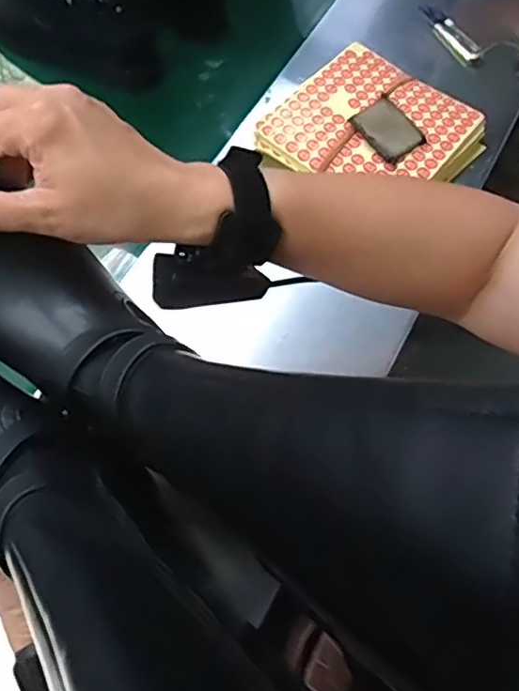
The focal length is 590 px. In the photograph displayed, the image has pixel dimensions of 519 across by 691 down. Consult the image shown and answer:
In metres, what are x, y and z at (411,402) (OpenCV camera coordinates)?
(0.033, 0.012, 0.129)

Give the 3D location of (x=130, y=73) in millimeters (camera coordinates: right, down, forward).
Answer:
(-136, -286, 615)

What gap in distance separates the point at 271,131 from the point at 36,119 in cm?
32.7

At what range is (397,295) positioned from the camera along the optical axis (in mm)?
382

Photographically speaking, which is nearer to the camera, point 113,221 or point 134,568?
point 134,568

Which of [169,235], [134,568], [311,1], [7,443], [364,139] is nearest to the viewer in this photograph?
[134,568]

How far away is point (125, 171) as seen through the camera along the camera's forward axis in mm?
285

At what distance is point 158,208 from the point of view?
295 mm

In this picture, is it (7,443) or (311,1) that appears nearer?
(7,443)

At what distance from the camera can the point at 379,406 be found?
135mm

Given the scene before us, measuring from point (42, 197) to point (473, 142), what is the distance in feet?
1.50

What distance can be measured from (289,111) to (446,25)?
250mm

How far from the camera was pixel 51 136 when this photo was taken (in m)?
0.28

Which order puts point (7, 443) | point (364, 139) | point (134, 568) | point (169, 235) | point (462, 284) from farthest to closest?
point (364, 139) → point (462, 284) → point (169, 235) → point (7, 443) → point (134, 568)

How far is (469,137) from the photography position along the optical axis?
0.58 m

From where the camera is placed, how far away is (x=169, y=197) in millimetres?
295

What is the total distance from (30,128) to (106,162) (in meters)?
0.04

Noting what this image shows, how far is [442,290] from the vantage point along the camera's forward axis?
37.7cm

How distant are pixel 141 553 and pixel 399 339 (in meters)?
0.34

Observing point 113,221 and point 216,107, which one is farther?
point 216,107

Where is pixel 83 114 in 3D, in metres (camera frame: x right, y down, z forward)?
(-0.085, -0.112, 0.283)

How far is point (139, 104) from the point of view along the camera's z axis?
2.091ft
